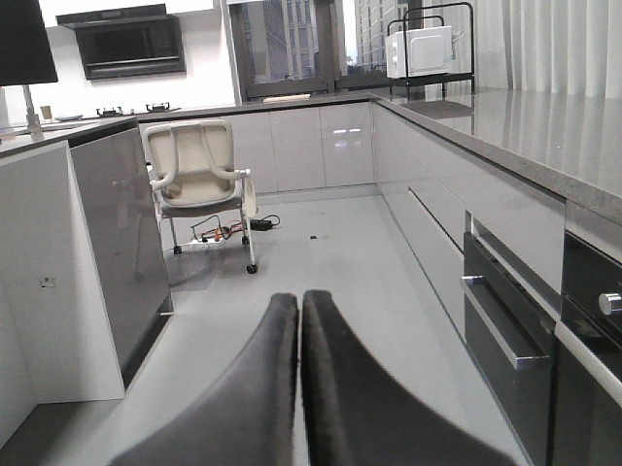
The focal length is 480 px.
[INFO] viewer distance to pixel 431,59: 2.6 metres
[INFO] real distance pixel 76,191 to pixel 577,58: 1.9 metres
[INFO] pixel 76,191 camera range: 1.5 metres
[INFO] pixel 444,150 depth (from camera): 1.6 metres
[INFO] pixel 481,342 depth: 1.4 metres
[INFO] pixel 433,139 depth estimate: 1.7 metres
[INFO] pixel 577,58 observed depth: 1.9 metres
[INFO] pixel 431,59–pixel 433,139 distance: 1.1 metres
